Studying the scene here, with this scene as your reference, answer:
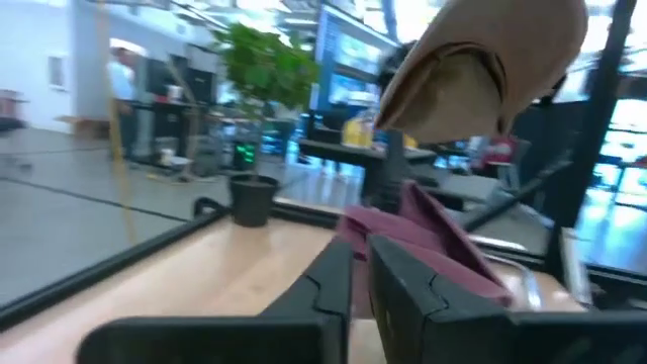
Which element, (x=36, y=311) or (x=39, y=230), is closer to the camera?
(x=36, y=311)

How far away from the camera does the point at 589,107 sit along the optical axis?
63.2 centimetres

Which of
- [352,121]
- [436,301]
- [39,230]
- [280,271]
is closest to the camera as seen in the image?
[436,301]

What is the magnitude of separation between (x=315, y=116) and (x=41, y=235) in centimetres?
241.5

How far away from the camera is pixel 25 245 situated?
7.375 feet

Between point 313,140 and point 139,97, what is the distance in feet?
13.844

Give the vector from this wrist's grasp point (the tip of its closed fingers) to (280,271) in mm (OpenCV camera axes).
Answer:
(-88, 128, 451)

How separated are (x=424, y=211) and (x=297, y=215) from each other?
0.459 m

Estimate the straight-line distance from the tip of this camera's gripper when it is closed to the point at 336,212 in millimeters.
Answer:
762

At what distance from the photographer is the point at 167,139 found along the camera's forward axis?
4.844 m

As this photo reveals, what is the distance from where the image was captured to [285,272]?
0.559 metres

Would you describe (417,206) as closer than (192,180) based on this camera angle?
Yes

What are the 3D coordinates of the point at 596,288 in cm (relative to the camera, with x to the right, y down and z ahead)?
(58.4, 22.3, 69.9)

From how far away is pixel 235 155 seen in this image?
5.327m

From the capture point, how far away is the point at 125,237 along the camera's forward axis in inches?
101.40

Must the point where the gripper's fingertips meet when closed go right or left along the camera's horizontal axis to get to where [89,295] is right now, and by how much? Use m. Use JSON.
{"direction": "left", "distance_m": 0.324}

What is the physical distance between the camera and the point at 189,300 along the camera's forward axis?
44.8 centimetres

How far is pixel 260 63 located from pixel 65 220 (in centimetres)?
298.3

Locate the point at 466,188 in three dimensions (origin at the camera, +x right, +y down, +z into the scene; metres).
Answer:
(0.533, 0.012, 1.242)

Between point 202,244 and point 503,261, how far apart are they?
2.108ft

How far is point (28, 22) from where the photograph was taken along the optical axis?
441.3 centimetres

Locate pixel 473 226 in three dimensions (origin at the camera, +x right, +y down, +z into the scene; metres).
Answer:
(0.339, 0.096, 0.750)

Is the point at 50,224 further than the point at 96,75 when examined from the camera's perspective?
No

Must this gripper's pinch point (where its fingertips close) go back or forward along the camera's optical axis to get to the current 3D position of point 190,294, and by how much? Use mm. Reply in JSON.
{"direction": "forward", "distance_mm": 352}

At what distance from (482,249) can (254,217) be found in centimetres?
53.7

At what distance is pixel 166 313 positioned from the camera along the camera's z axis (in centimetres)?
41.3

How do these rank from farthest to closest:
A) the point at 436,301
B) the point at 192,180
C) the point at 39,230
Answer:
the point at 192,180 → the point at 39,230 → the point at 436,301
